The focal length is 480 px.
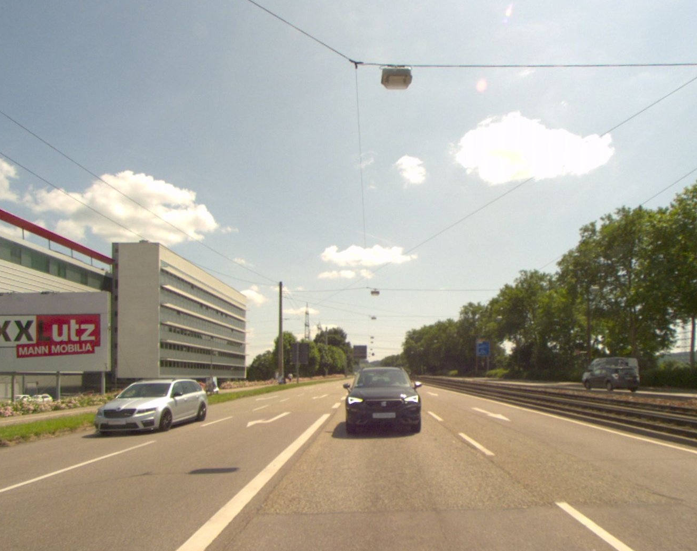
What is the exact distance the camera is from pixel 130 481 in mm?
7285

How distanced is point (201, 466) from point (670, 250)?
43.4 meters

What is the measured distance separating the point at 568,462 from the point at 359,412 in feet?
15.1

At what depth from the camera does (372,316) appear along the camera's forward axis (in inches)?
2424

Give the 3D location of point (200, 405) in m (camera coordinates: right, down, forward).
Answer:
(-4.74, 4.23, 15.34)

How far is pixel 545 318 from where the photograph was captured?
62.3 metres

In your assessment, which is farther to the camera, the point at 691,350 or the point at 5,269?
the point at 5,269

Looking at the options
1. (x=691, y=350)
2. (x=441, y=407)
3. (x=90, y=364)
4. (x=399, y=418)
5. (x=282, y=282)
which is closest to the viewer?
(x=399, y=418)

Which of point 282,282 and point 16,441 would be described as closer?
point 16,441

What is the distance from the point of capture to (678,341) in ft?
150

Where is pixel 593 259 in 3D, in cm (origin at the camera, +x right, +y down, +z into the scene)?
(2396, -136, 4662)

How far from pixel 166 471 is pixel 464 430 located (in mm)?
7604

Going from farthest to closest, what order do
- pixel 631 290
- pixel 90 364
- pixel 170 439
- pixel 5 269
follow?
pixel 5 269 → pixel 631 290 → pixel 90 364 → pixel 170 439

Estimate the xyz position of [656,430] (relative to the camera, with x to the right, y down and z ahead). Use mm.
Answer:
(8796, 4344, 12583)

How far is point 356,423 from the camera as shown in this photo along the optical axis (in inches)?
420

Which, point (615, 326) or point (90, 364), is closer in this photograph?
point (90, 364)

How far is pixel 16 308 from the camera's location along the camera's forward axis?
26800 mm

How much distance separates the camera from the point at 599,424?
1377 centimetres

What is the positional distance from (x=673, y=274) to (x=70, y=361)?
43719mm

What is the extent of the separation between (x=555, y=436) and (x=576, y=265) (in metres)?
39.8

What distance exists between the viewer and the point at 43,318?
2656cm

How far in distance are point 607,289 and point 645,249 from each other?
291 inches

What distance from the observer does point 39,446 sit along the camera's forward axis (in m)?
11.7
